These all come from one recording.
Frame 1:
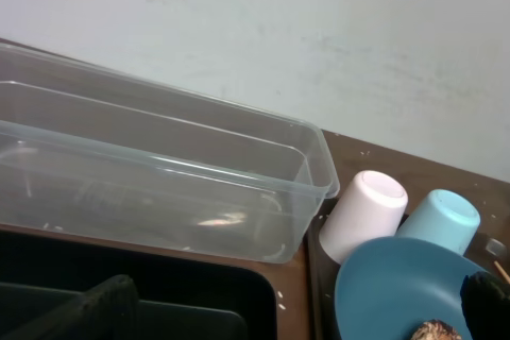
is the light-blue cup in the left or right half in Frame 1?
right

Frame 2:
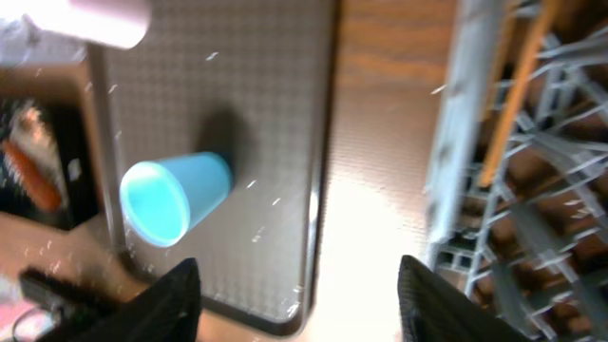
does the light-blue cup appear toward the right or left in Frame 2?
left

